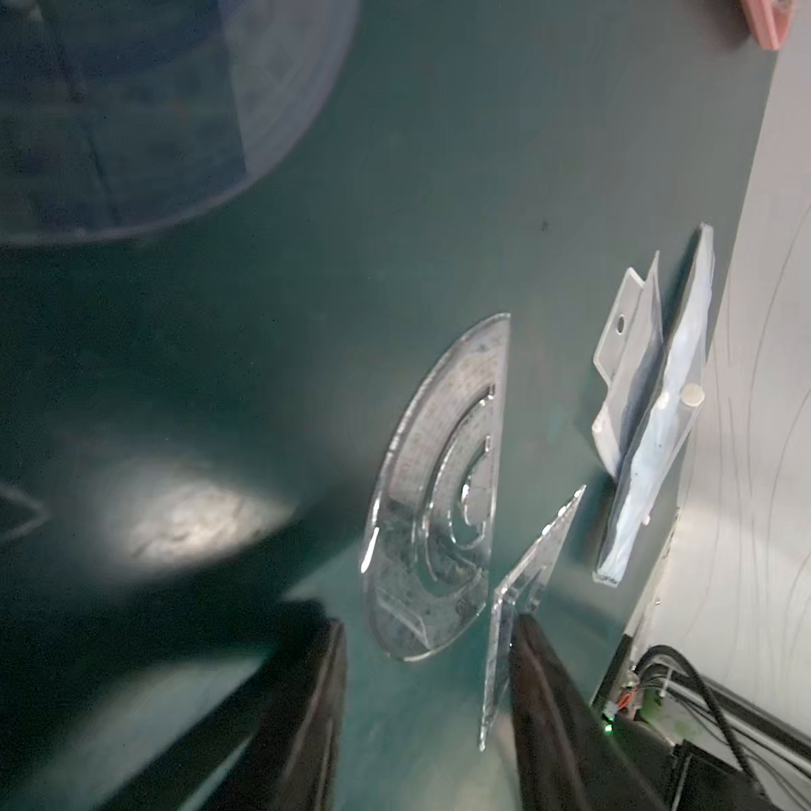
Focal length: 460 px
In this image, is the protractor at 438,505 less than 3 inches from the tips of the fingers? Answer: Yes
